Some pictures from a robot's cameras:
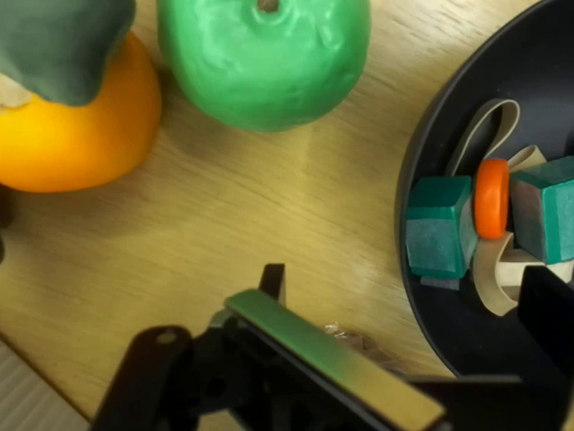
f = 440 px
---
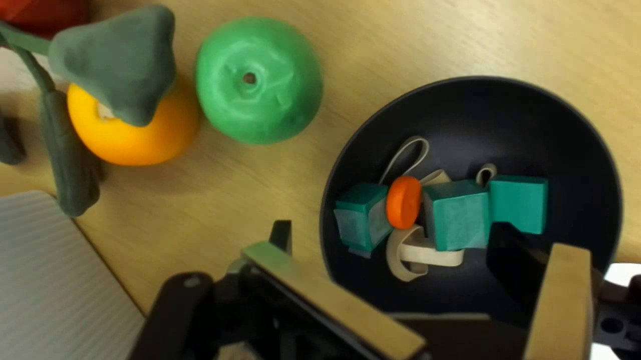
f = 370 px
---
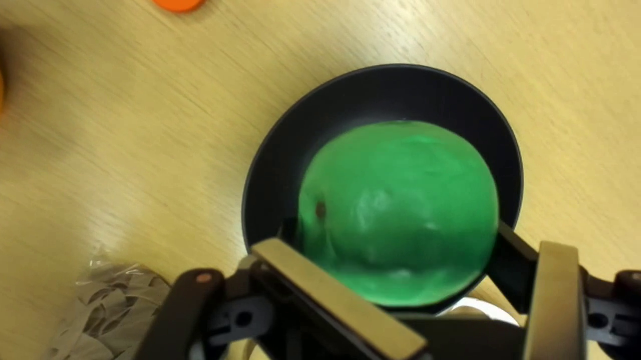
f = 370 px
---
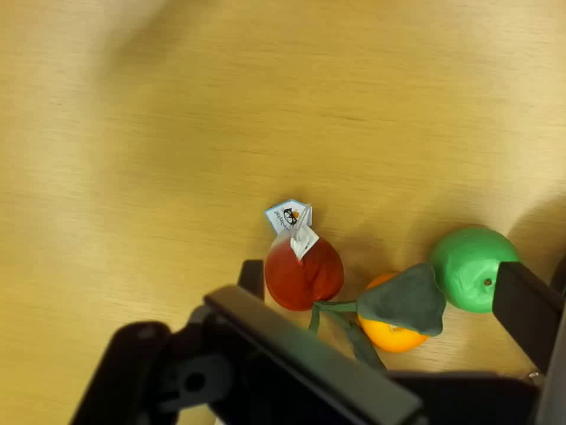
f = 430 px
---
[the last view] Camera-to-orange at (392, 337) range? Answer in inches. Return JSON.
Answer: {"result_in": 16.0}
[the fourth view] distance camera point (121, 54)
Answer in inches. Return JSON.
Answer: {"result_in": 17.4}
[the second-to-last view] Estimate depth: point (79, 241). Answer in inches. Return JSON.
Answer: {"result_in": 10.3}
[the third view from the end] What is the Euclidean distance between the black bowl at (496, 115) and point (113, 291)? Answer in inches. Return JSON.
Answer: {"result_in": 12.3}
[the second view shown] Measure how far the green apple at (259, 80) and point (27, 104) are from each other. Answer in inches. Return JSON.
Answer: {"result_in": 8.1}
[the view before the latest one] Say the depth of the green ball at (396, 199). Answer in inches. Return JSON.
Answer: {"result_in": 4.7}
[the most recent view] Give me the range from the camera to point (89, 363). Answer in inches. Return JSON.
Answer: {"result_in": 21.2}
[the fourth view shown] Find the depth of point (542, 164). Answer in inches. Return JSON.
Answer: {"result_in": 15.8}
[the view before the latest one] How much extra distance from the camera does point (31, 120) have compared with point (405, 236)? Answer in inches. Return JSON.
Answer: {"result_in": 4.4}
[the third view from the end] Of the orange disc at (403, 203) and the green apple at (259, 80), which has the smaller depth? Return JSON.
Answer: {"result": "green apple"}
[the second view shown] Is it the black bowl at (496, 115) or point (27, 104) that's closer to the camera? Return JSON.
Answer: {"result": "black bowl at (496, 115)"}
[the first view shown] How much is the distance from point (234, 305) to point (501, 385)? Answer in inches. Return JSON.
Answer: {"result_in": 2.4}
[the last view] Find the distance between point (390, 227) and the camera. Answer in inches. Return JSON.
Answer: {"result_in": 17.3}
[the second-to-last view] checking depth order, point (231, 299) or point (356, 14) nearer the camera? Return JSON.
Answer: {"result": "point (231, 299)"}
